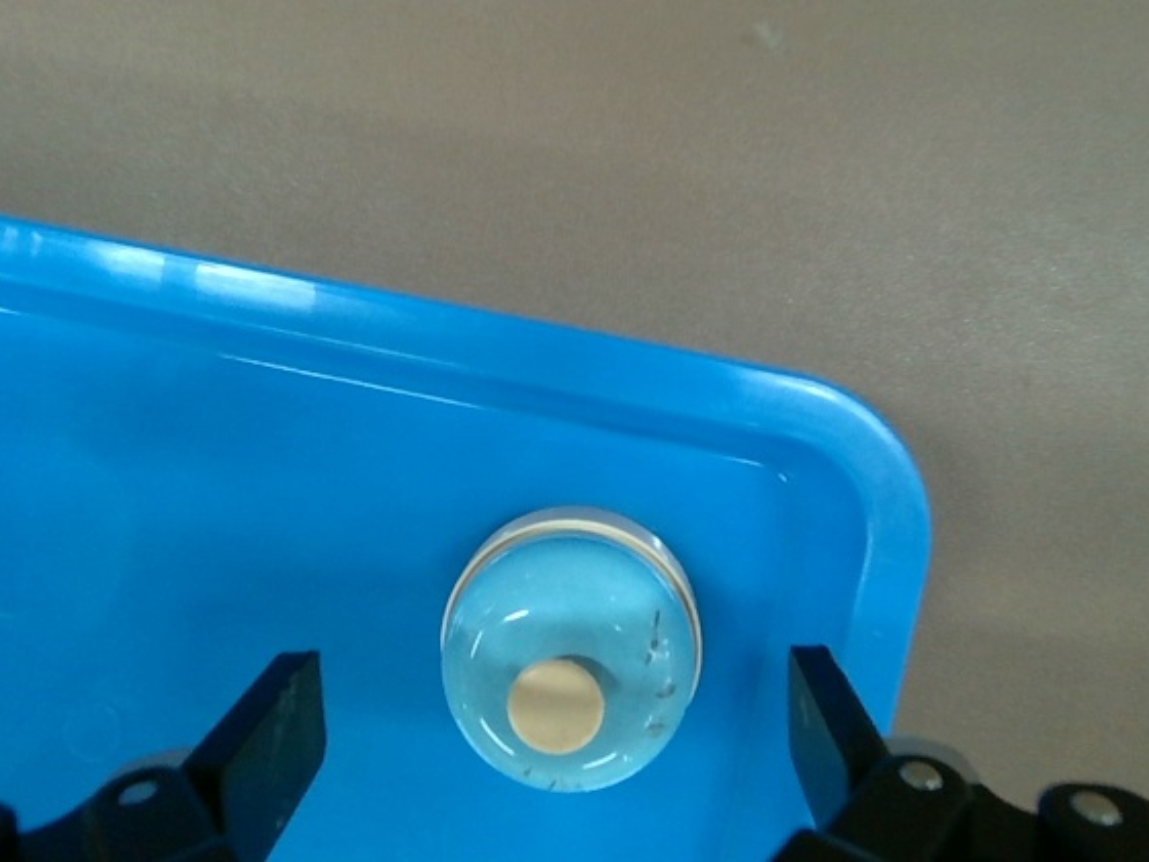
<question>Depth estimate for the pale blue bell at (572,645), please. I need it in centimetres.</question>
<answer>roughly 16.6 centimetres</answer>
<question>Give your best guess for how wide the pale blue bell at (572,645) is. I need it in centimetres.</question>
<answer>roughly 5.9 centimetres</answer>
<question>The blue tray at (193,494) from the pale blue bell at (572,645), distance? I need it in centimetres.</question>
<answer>roughly 11.3 centimetres</answer>
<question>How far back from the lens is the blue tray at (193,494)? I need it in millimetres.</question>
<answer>roughly 207 millimetres</answer>
